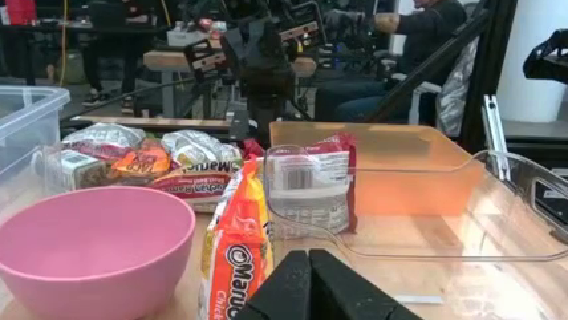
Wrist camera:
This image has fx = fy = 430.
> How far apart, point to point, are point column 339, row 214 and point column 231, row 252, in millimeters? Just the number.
249
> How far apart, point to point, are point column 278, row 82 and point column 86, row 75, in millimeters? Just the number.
4594
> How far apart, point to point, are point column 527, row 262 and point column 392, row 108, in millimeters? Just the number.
368
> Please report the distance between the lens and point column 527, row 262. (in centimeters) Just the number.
43.3
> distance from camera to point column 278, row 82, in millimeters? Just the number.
706
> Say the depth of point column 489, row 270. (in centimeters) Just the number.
42.4
